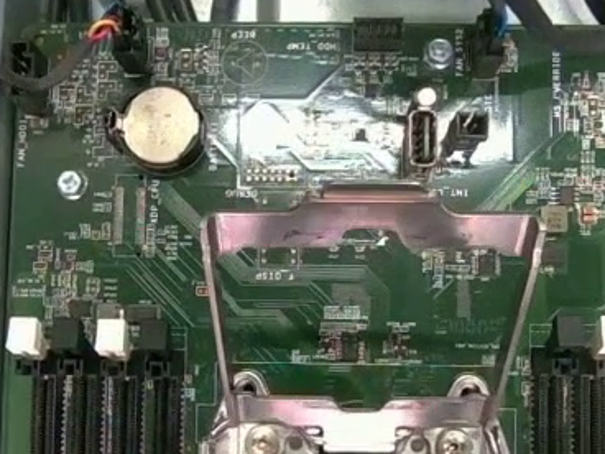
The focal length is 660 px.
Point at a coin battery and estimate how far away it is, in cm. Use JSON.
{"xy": [160, 127], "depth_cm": 16.3}
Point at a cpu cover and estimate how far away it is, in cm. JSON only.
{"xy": [367, 222], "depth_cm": 16.4}
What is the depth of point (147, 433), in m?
0.162
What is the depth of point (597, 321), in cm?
14.8
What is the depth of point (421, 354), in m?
0.164
